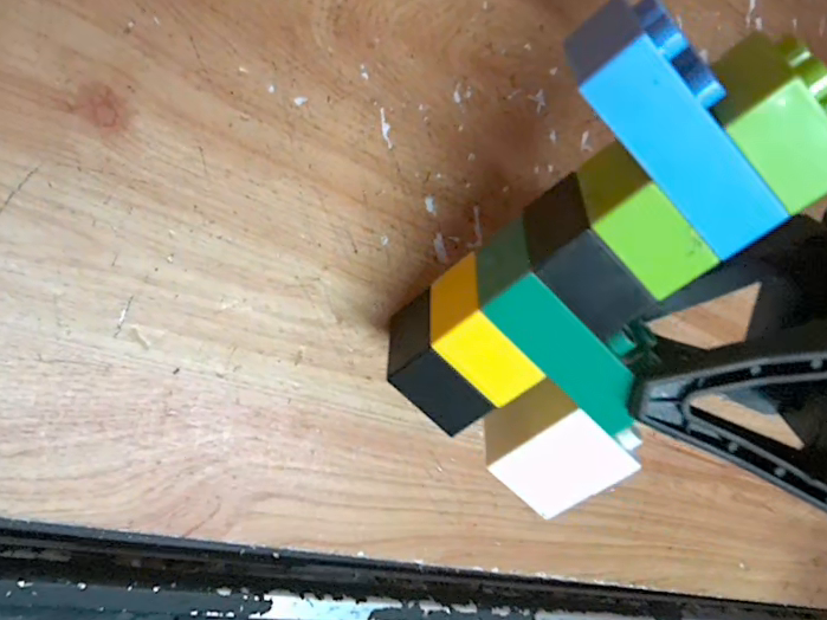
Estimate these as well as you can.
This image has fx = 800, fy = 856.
physical length of the blue brick at pixel (652, 88) ... 71 millimetres
the blue brick at pixel (652, 88) z distance from camera ... 189 millimetres
